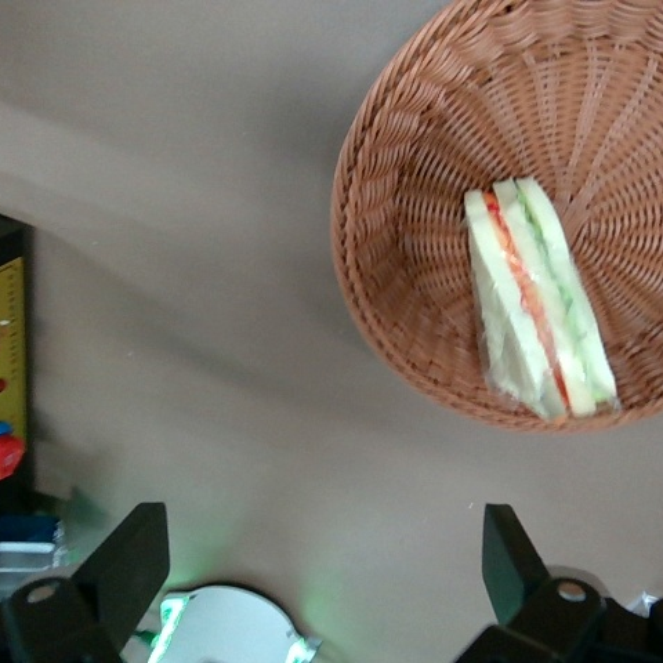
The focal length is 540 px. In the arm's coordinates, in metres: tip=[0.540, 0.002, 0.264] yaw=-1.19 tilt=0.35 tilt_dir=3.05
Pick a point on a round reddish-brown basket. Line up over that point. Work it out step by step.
Round reddish-brown basket: pixel (394, 318)
Going straight down, the gripper lands at: (408, 250)
Gap right in the picture ≈ -0.007 m
Gap up in the picture ≈ -0.042 m
Picture right, in the arm's axes = (cos(yaw), sin(yaw)) = (cos(-1.19), sin(-1.19)) = (0.372, -0.928)
Picture up, in the arm's axes = (-sin(yaw), cos(yaw)) = (0.928, 0.372)
Move = gap right × picture right + gap up × picture up = -0.007 × (0.372, -0.928) + (-0.042) × (0.928, 0.372) = (-0.042, -0.009) m
Goal = tip + move = (0.540, 0.002) + (-0.042, -0.009) = (0.498, -0.007) m
Distance to move = √((-0.042)² + (-0.009)²) = 0.043 m
Lined up to begin with (within 0.02 m)? 0.043 ≥ 0.02, so no
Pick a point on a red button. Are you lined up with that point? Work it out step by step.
Red button: pixel (0, 386)
Going straight down, the gripper lands at: (408, 250)
Gap right in the picture ≈ -0.351 m
Gap up in the picture ≈ -0.124 m
Picture right, in the arm's axes = (cos(yaw), sin(yaw)) = (cos(-1.19), sin(-1.19)) = (0.372, -0.928)
Picture up, in the arm's axes = (-sin(yaw), cos(yaw)) = (0.928, 0.372)
Move = gap right × picture right + gap up × picture up = -0.351 × (0.372, -0.928) + (-0.124) × (0.928, 0.372) = (-0.246, 0.280) m
Goal = tip + move = (0.540, 0.002) + (-0.246, 0.280) = (0.294, 0.282) m
Distance to move = √((-0.246)² + 0.280²) = 0.373 m
Lined up (within 0.02 m)? 0.373 ≥ 0.02, so no
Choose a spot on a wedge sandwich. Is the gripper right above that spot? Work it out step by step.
Wedge sandwich: pixel (539, 311)
Going straight down, the gripper lands at: (408, 250)
Gap right in the picture ≈ 0.083 m
Gap up in the picture ≈ -0.006 m
Picture right, in the arm's axes = (cos(yaw), sin(yaw)) = (cos(-1.19), sin(-1.19)) = (0.372, -0.928)
Picture up, in the arm's axes = (-sin(yaw), cos(yaw)) = (0.928, 0.372)
Move = gap right × picture right + gap up × picture up = 0.083 × (0.372, -0.928) + (-0.006) × (0.928, 0.372) = (0.025, -0.079) m
Goal = tip + move = (0.540, 0.002) + (0.025, -0.079) = (0.565, -0.077) m
Distance to move = √(0.025² + (-0.079)²) = 0.083 m
Lined up (within 0.02 m)? 0.083 ≥ 0.02, so no
